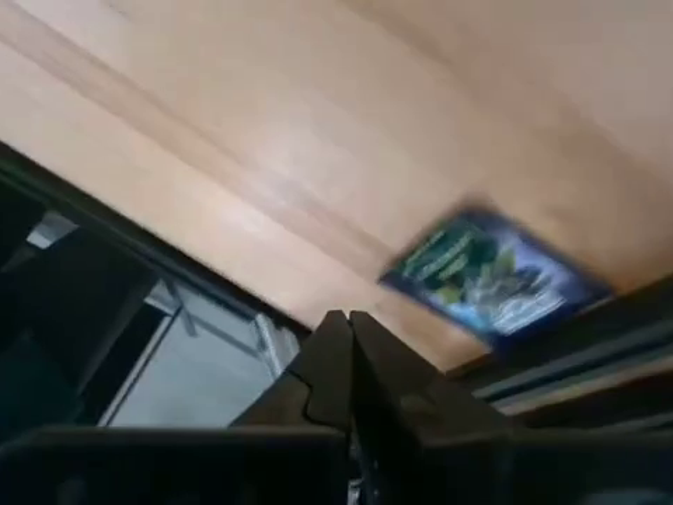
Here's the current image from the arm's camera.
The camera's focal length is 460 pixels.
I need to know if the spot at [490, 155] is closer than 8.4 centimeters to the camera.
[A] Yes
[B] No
B

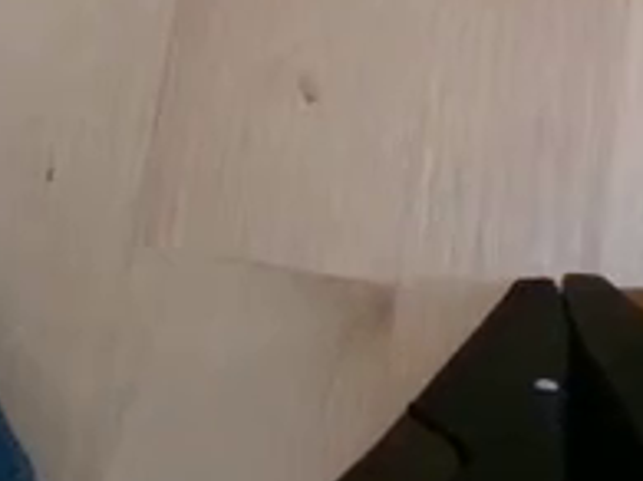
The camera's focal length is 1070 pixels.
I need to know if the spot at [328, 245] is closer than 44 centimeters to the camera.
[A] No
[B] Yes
B

